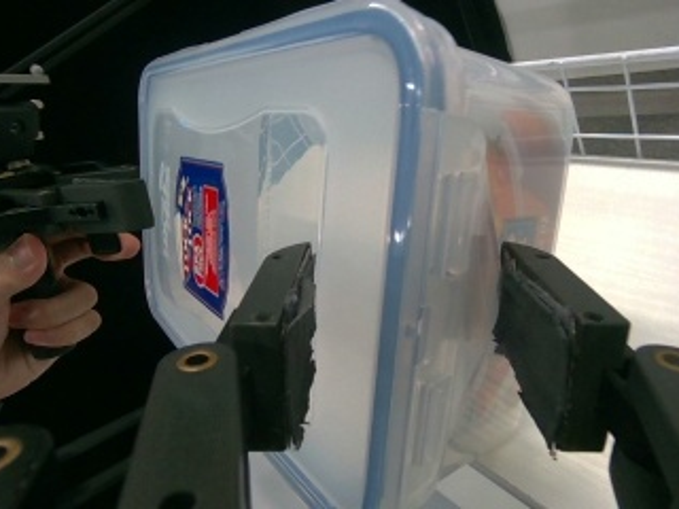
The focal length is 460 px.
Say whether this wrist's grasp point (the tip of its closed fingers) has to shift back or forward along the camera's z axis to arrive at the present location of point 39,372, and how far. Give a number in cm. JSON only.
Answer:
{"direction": "forward", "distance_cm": 18.3}

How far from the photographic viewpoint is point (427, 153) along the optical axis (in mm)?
76

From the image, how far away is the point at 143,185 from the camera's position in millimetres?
220

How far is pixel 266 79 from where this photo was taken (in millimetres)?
120

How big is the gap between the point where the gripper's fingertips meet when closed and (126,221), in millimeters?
158

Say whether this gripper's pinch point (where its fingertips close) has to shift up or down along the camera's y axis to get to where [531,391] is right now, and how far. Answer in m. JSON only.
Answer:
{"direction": "down", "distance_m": 0.019}

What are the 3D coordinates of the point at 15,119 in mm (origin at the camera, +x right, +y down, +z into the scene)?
(-178, -74, 264)

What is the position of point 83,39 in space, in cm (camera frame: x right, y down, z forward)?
(-52.6, -44.5, 97.8)

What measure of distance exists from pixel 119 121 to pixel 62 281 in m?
0.899

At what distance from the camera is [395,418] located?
8.9cm

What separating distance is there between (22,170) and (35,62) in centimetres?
87.1

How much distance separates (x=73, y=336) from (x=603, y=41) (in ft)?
5.793

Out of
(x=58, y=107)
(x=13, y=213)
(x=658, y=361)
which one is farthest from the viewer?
(x=58, y=107)

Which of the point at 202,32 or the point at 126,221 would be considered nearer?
the point at 126,221

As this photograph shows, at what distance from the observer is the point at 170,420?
55 mm

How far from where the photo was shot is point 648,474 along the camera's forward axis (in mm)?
58

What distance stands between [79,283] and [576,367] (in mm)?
296

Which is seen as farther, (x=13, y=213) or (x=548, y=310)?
(x=13, y=213)

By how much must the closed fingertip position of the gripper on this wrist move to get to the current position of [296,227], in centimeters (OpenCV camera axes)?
(-2.7, -1.3, 1.3)

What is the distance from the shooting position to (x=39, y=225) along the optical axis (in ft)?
0.739

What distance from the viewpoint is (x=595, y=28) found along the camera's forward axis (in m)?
1.474

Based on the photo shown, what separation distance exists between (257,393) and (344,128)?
0.053 metres

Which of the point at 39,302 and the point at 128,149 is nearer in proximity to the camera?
the point at 39,302

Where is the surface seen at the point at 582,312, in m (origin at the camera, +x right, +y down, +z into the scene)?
(0.038, 0.009, 0.069)

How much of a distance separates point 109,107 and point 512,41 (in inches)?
55.40

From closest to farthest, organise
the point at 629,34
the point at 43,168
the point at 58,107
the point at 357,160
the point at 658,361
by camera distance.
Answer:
1. the point at 658,361
2. the point at 357,160
3. the point at 43,168
4. the point at 58,107
5. the point at 629,34

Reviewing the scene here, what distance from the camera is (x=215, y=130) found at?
0.554 ft
